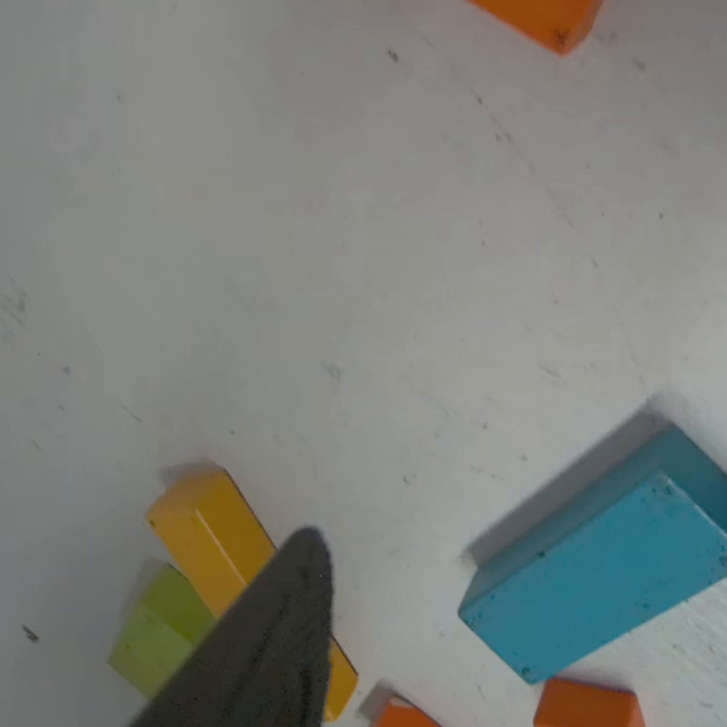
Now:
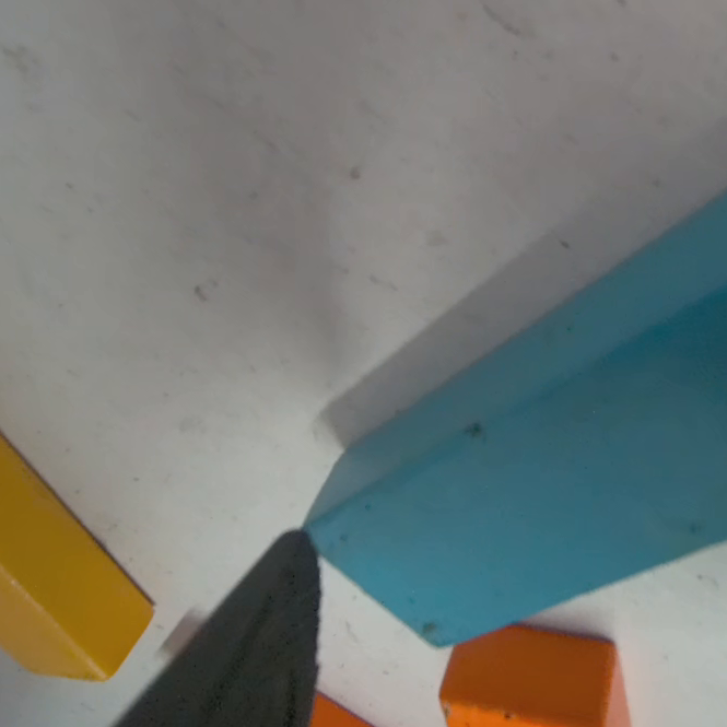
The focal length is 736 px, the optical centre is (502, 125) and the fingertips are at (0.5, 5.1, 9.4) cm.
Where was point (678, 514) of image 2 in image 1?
[636, 598]
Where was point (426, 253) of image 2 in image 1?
[518, 464]
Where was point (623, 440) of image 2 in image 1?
[607, 558]
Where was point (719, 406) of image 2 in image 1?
[645, 541]
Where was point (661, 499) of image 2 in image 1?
[627, 590]
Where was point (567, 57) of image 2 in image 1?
[574, 385]
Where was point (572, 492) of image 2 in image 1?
[588, 586]
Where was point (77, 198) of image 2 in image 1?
[348, 431]
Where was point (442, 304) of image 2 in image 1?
[527, 491]
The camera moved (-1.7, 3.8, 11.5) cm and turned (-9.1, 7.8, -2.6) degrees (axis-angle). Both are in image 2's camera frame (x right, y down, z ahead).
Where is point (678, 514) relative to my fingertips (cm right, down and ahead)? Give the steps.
In image 1: (636, 598)
Lens distortion: small
Without the rotation = (636, 598) rotated by (9.1, -7.8, 2.6) degrees = (511, 445)
Disparity in x = 511 - 678 = -167 px
Pixels from centre = 511 - 502 = 9 px
Depth = (focal length · move right - pixels from centre · move ahead) / disparity = (736 · (-1.7) - 9 · 11.5) / (-167) = (-1251.2 - 103.5) / (-167) = -1354.7 / (-167) = 8.1 cm
Right of the camera ≈ 1.9 cm
Down from the camera ≈ 4.0 cm
From the fingertips = (right, down, depth) - fingertips = (1.9, 4.0, 8.1) - (0.5, 5.1, 9.4) = (1.4, -1.1, -1.3) cm
Would closing now pinch that exact spot? maybe
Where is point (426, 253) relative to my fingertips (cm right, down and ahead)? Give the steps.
In image 1: (518, 464)
Lens distortion: small, but non-square pixels can throw off triangulation
Depth ≈ 9.6 cm
Right of the camera ≈ -1.0 cm
Down from the camera ≈ 1.5 cm
From the fingertips = (right, down, depth) - fingertips = (-1.0, 1.5, 9.6) - (0.5, 5.1, 9.4) = (-1.5, -3.6, 0.2) cm
Would closing now pinch that exact spot? no
